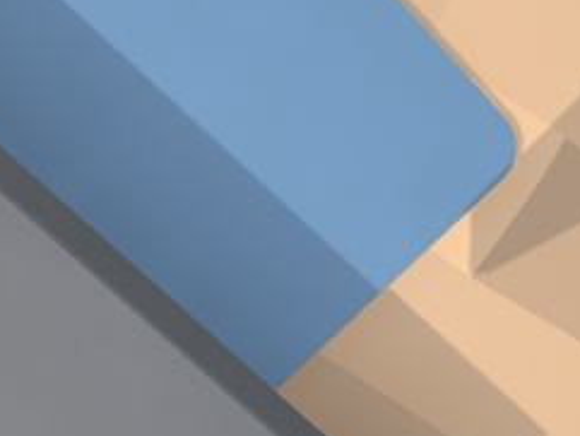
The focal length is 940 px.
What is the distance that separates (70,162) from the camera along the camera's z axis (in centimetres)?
22.8

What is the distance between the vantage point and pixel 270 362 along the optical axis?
227mm

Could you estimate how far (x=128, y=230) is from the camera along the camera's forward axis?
22.8 cm

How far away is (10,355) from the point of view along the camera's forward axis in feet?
0.648

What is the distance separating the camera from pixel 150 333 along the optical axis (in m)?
0.196

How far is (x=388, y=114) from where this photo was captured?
0.224 metres

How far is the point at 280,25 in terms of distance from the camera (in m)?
0.224

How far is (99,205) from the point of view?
0.228 m
